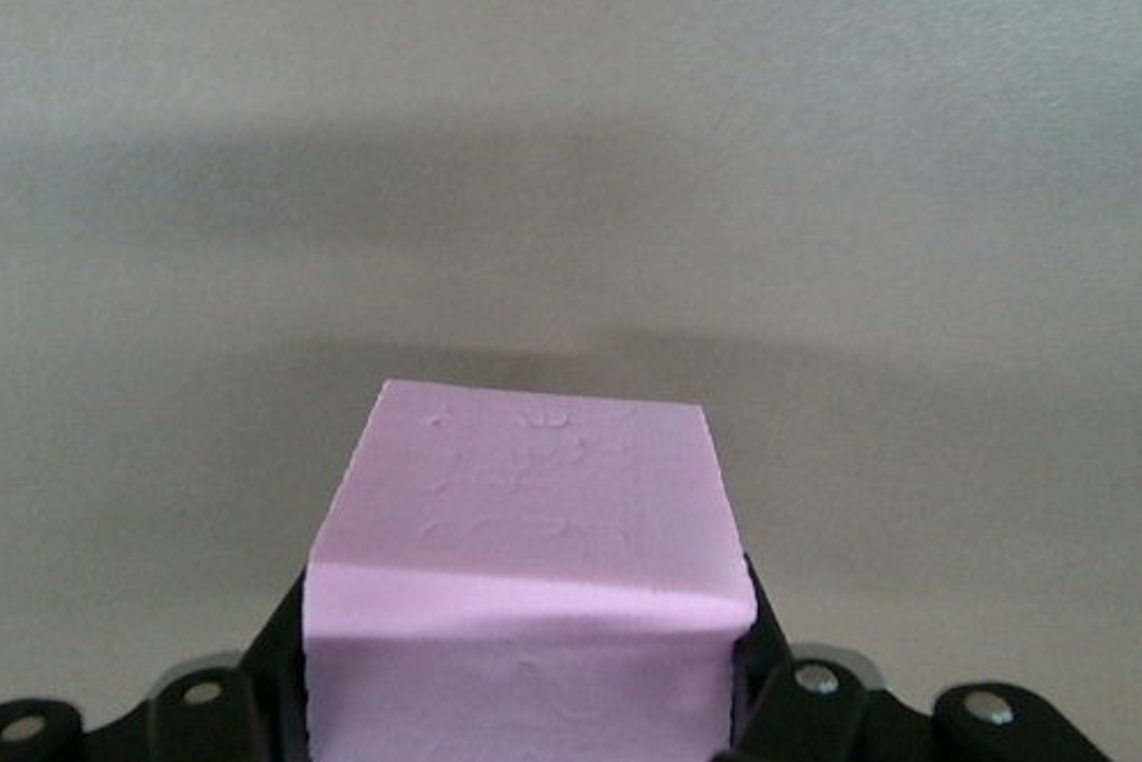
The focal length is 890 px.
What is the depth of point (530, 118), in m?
0.225
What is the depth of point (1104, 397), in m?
0.230
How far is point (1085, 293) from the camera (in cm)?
22.6
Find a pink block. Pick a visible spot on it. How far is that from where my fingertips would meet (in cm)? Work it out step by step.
Where the fingertips would meet: pixel (529, 590), depth ~ 16.4 cm
Pink block: pixel (528, 585), depth ~ 11.9 cm
Ahead = object depth - fingertip depth = 11.9 - 16.4 = -4.5 cm
Right of the fingertips ~ 0.3 cm
Down from the fingertips ~ -1.7 cm
Distance = sqrt(ahead**2 + right**2 + down**2) = sqrt((-4.5)**2 + 0.3**2 + (-1.7)**2) = 4.8 cm
